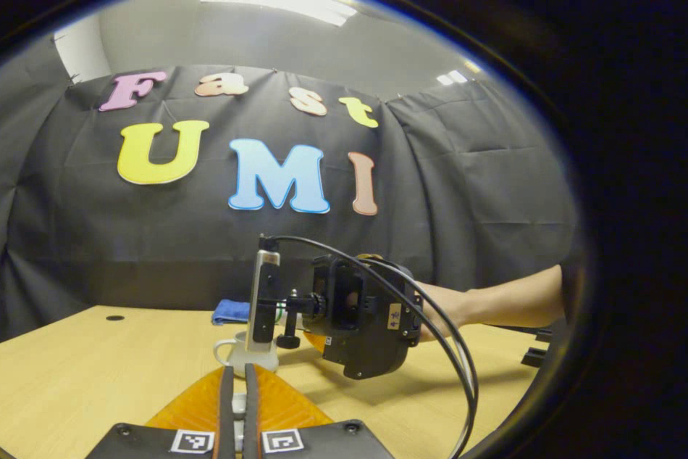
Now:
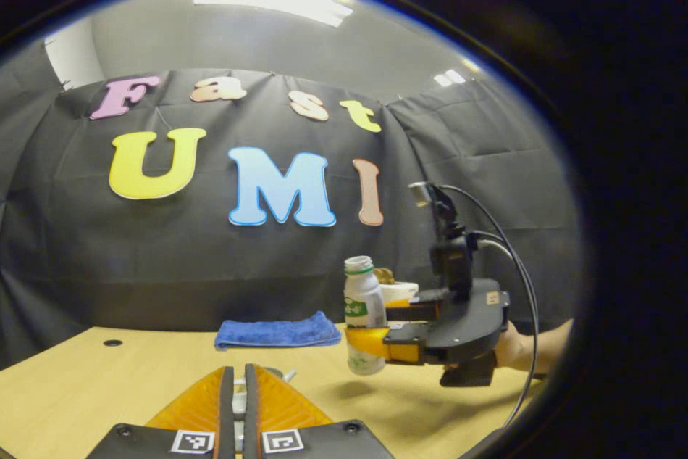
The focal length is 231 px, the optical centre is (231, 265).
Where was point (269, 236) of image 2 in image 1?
[266, 220]
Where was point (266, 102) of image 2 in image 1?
[267, 97]
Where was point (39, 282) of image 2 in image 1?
[46, 262]
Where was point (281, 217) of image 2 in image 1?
[277, 203]
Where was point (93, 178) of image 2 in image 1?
[102, 164]
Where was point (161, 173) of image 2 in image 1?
[166, 161]
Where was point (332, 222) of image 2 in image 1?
[326, 209]
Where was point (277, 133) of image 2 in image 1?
[276, 127]
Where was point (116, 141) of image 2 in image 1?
[124, 131]
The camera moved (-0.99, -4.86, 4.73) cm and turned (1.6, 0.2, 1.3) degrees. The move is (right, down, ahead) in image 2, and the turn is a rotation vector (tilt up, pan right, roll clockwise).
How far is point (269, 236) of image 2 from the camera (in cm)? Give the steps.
In image 1: (266, 220)
Lens distortion: too large to triangulate
Depth by eye ≈ 72.6 cm
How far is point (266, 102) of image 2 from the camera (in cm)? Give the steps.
In image 1: (267, 97)
Lens distortion: too large to triangulate
Depth by eye ≈ 75.3 cm
